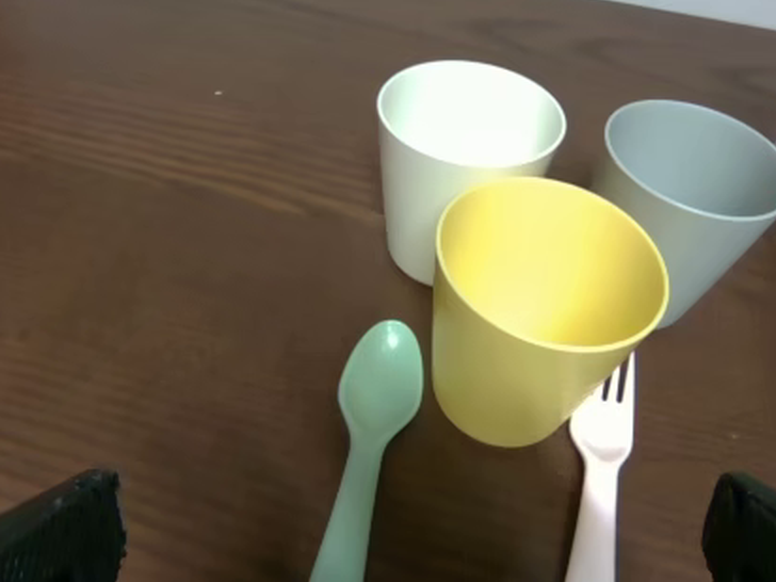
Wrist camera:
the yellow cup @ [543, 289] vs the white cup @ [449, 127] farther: the white cup
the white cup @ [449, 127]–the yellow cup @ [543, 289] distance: 93 mm
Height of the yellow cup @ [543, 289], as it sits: 83 mm
